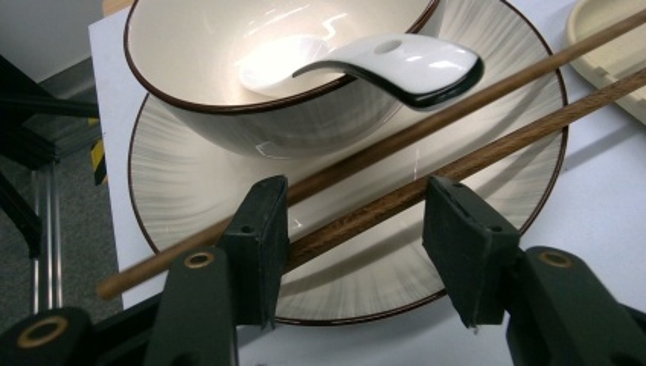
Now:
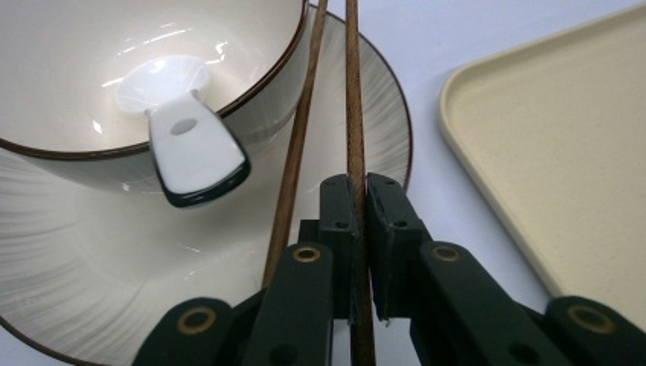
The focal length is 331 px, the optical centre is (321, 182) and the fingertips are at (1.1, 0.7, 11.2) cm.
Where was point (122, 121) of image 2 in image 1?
[247, 95]
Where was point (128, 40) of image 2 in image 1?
[251, 23]
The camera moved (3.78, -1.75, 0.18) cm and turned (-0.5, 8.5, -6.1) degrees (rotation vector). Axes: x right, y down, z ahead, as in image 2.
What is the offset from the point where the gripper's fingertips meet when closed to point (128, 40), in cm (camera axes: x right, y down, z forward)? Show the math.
Match in image 1: (251, 23)
Lens distortion: small
With the camera's turn undone = (251, 23) rotated by (0.5, -8.5, 6.1) degrees = (216, 3)
Shift in x = 216 - 128 = 88 px
Pixels from centre = 216 - 321 = -105 px
Depth = (focal length * move right - pixels from centre * move ahead) / shift = (331 * 3.78 - (-105) * 0.18) / 88 = (1251.18 - (-18.9)) / 88 = 1270.08 / 88 = 14.4 cm
Right of the camera = (x - centre x) * depth / focal length = (128 - 321) * 14.4 / 331 = -8.4 cm
Down from the camera = (y - centre y) * depth / focal length = (40 - 182) * 14.4 / 331 = -6.2 cm
Offset = (right, down, depth) - fingertips = (-8.4, -6.2, 14.4) - (1.1, 0.7, 11.2) = (-9.5, -6.9, 3.2) cm
Between the fingers? no
